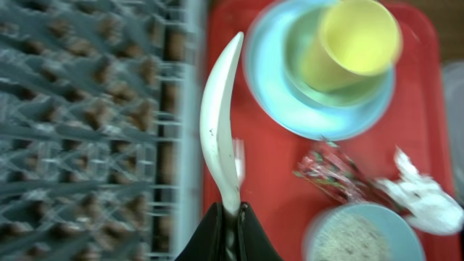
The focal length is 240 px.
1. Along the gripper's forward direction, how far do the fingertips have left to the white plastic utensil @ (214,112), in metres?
Approx. 0.015m
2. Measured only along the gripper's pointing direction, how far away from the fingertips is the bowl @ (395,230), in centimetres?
Approx. 11.0cm
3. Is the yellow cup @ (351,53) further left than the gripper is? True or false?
False
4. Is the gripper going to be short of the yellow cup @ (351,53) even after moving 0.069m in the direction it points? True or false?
True
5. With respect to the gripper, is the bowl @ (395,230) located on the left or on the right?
Right
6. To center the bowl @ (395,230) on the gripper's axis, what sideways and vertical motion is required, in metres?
0.178m to the right / 0.137m down
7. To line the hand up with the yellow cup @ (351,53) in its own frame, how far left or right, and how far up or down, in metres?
0.111m to the right / 0.042m up
